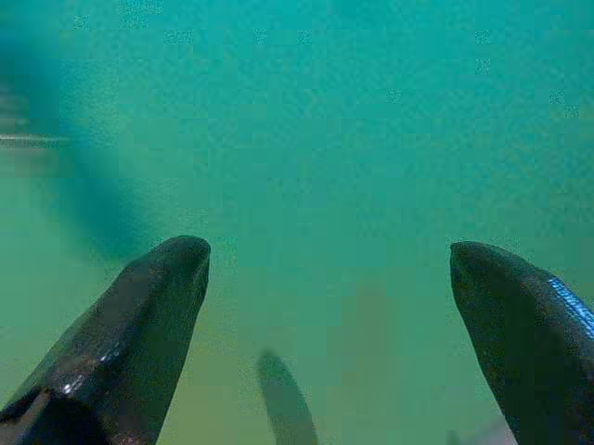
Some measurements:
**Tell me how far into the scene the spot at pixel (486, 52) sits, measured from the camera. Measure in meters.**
about 0.139 m

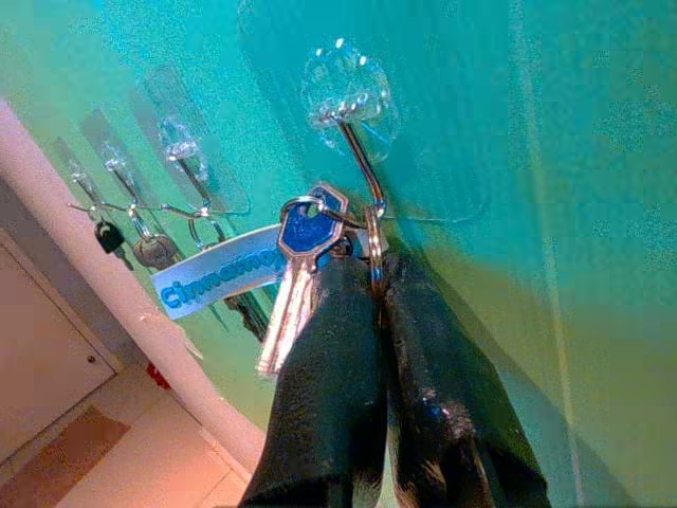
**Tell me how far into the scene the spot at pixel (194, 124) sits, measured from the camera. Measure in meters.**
about 0.141 m

